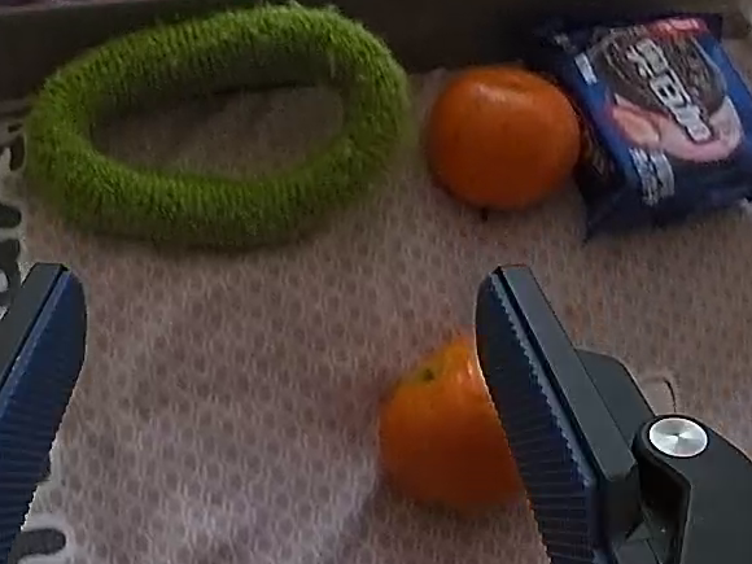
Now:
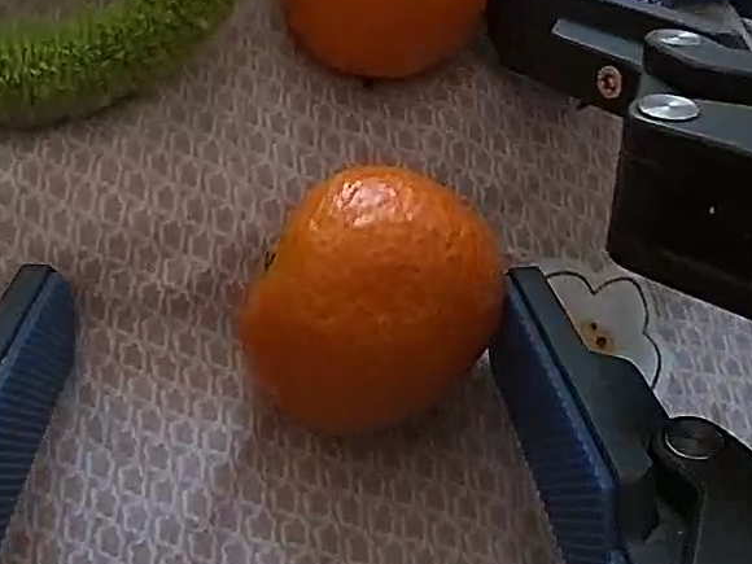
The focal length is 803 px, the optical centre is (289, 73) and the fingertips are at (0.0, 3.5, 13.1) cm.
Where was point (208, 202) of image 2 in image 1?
[363, 308]
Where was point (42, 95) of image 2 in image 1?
[251, 230]
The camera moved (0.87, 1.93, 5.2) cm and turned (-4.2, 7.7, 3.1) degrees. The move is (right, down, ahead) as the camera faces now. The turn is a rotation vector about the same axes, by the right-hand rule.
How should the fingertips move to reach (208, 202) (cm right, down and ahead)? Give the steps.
In image 1: (363, 308)
Lens distortion: too large to triangulate
Depth by eye ~ 12.8 cm
Right of the camera = (x - centre x) * depth / focal length = (208 - 289) * 12.8 / 803 = -1.3 cm
Down from the camera = (y - centre y) * depth / focal length = (202 - 73) * 12.8 / 803 = 2.1 cm
From the fingertips = (right, down, depth) - fingertips = (-1.3, 2.1, 12.8) - (0.0, 3.5, 13.1) = (-1.3, -1.4, -0.3) cm
Between the fingers? maybe
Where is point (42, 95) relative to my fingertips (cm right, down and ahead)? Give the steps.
In image 1: (251, 230)
Lens distortion: too large to triangulate
Depth by eye ~ 12.3 cm
Right of the camera = (x - centre x) * depth / focal length = (42 - 289) * 12.3 / 803 = -3.8 cm
Down from the camera = (y - centre y) * depth / focal length = (95 - 73) * 12.3 / 803 = 0.3 cm
From the fingertips = (right, down, depth) - fingertips = (-3.8, 0.3, 12.3) - (0.0, 3.5, 13.1) = (-3.8, -3.2, -0.8) cm
Between the fingers? no
